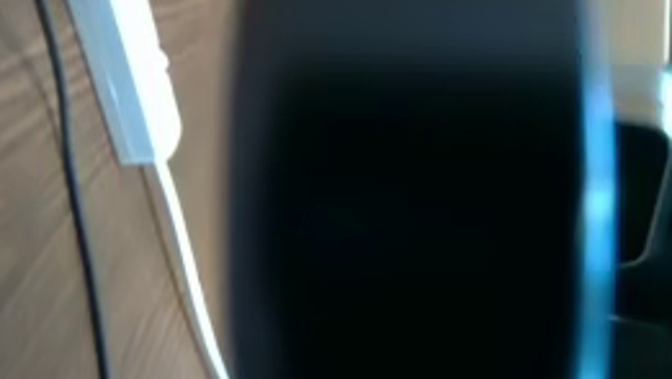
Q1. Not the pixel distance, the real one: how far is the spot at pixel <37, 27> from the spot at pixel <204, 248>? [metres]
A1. 0.245 m.

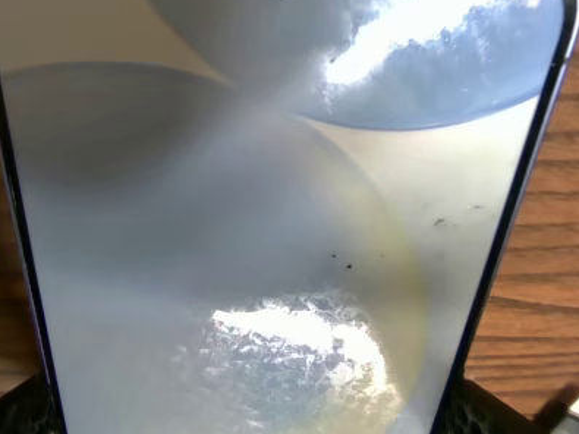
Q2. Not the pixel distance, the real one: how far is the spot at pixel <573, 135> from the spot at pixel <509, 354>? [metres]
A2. 0.062 m.

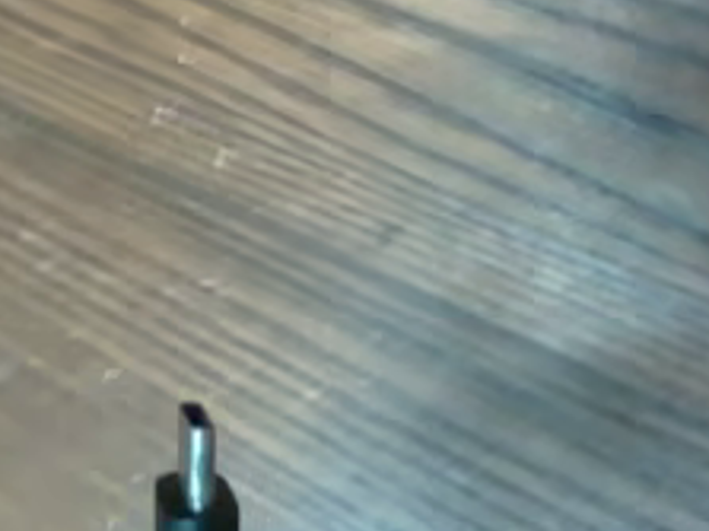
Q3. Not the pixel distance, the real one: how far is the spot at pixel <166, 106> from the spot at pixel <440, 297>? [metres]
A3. 0.052 m.

